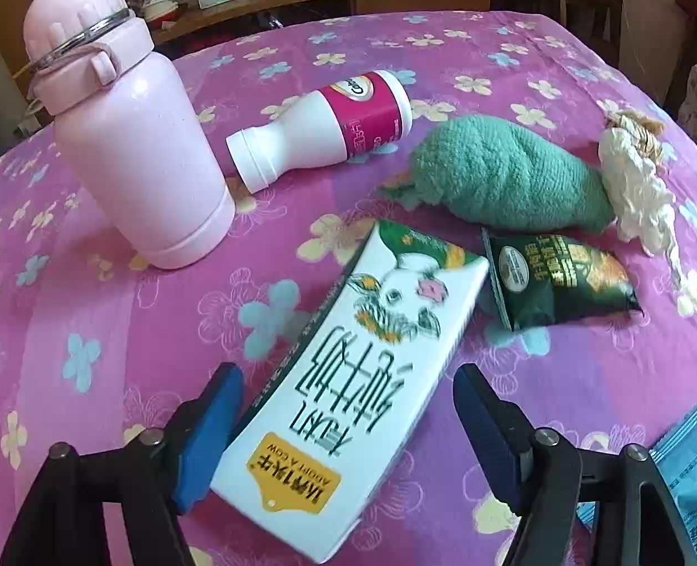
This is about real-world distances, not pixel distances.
spatial distance the point at (x=202, y=550) to the point at (x=450, y=335): 5.3 in
the point at (x=450, y=335) z-depth: 4.2 in
farther from lens, the point at (x=170, y=485) or the point at (x=392, y=256): The point at (x=392, y=256)
the point at (x=264, y=131) depth estimate: 7.0 in
real distance the point at (x=613, y=402) to the point at (x=264, y=131): 9.0 in
measured distance the point at (x=449, y=483) to the point at (x=170, y=485): 3.9 in
